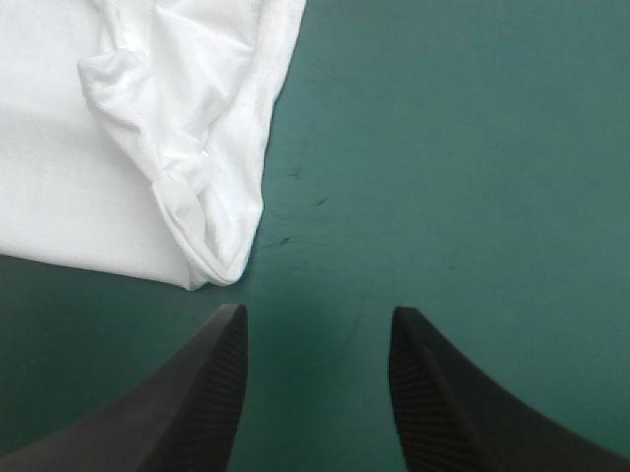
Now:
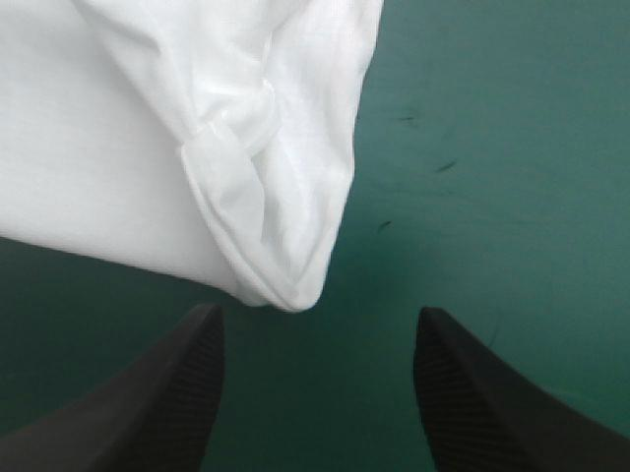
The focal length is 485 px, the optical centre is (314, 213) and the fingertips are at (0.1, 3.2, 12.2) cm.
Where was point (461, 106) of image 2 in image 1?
[326, 166]
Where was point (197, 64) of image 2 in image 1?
[161, 141]
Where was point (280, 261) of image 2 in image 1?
[216, 257]
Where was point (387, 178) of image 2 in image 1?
[284, 211]
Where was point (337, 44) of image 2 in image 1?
[247, 132]
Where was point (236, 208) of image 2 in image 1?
[187, 218]
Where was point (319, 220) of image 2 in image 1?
[241, 236]
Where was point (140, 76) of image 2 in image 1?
[128, 146]
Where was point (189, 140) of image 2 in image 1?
[157, 179]
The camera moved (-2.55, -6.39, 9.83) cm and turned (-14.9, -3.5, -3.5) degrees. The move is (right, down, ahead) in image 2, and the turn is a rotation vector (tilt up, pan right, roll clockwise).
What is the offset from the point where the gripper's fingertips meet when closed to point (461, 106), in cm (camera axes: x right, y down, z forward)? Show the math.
In image 1: (326, 166)
Lens distortion: small
With the camera's turn undone = (326, 166) rotated by (14.9, 3.5, 3.5) degrees = (365, 34)
Parallax in x = 365 - 461 = -96 px
Pixels from centre = 365 - 314 = 51 px
Depth = (focal length × move right - pixels from centre × move ahead) / parallax = (485 × (-2.55) - 51 × 9.83) / (-96) = (-1236.75 - 501.33) / (-96) = -1738.08 / (-96) = 18.1 cm
Right of the camera = (x - centre x) × depth / focal length = (461 - 314) × 18.1 / 485 = 5.5 cm
Down from the camera = (y - centre y) × depth / focal length = (106 - 213) × 18.1 / 485 = -4.0 cm
Offset = (right, down, depth) - fingertips = (5.5, -4.0, 18.1) - (0.1, 3.2, 12.2) = (5.4, -7.2, 5.9) cm
Between the fingers? no
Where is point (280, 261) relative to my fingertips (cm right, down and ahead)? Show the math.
In image 1: (216, 257)
Lens distortion: small
With the camera's turn undone = (216, 257) rotated by (14.9, 3.5, 3.5) degrees = (247, 125)
Parallax in y = 125 - 261 = -136 px
Pixels from centre = 125 - 213 = -88 px
Depth = (focal length × move down - pixels from centre × move ahead) / parallax = (485 × (-6.39) - (-88) × 9.83) / (-136) = (-3099.15 - (-865.04)) / (-136) = -2234.11 / (-136) = 16.4 cm
Right of the camera = (x - centre x) × depth / focal length = (280 - 314) × 16.4 / 485 = -1.1 cm
Down from the camera = (y - centre y) × depth / focal length = (261 - 213) × 16.4 / 485 = 1.6 cm
Offset = (right, down, depth) - fingertips = (-1.1, 1.6, 16.4) - (0.1, 3.2, 12.2) = (-1.2, -1.6, 4.2) cm
Between the fingers? no
